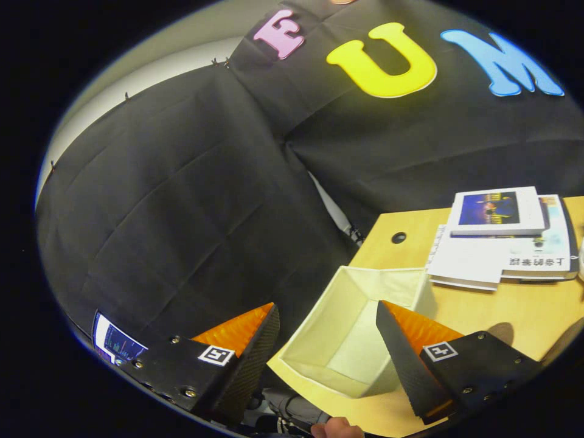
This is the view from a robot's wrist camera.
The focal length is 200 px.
Which is further into the scene, the cream fabric storage box located at 352,331 or the point at 433,210? Format: JSON
Answer:
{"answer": "point at 433,210"}
If you stretched a string from the cream fabric storage box located at 352,331 straight to the point at 461,320, how long would it be? Measure in metres. Format: JSON
Answer:
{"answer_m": 0.263}
What's the range from the camera to the point at 249,252? Measure in metres. Format: JSON
Answer:
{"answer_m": 0.895}
Estimate the true distance between the point at 433,210 and the point at 249,252. Measure in metres. Format: JSON
Answer:
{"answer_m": 0.794}
How far does the point at 455,107 lie from the point of view of this shot? Measure in metres. Format: JSON
Answer:
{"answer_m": 0.341}
camera to the point at 461,320 distance pls
Measure in metres. Format: JSON
Answer:
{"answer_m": 0.234}
So how far away from us is the point at 392,327 in this picture? Measure in metres. Format: JSON
Answer:
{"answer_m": 0.094}
Give the depth of the point at 404,191 relative to the camera. Measure in metres. Format: JSON
Answer:
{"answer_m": 0.693}
